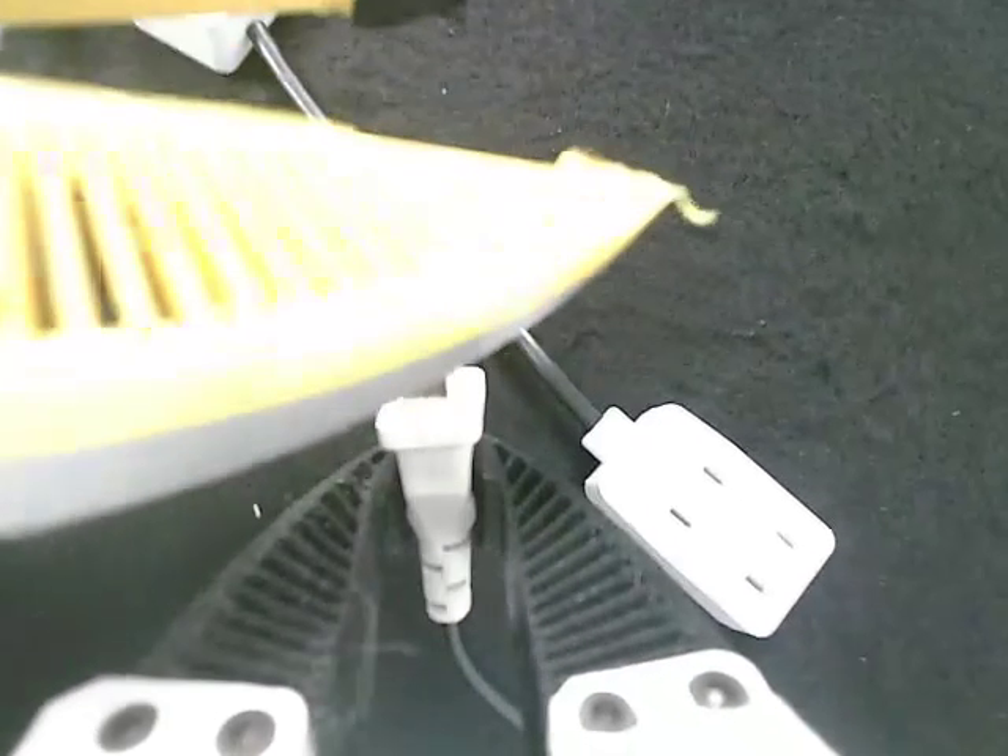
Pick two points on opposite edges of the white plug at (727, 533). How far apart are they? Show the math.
Actual size ≈ 5.5 cm
Opposite edges: (600, 421), (798, 596)
Size in the image = √((798 − 600)² + (596 − 421)²) = 264 px
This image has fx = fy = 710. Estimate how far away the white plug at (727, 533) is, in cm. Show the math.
Distance from the camera = focal length × actual size / size in the image = 710 × 5.5 / 264 = 14.8 cm
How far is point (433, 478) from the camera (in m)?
0.11
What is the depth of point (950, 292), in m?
0.19
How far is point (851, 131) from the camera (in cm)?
20.1
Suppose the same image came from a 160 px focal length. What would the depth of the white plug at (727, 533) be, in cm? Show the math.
Distance from the camera = focal length × actual size / size in the image = 160 × 5.5 / 264 = 3.3 cm
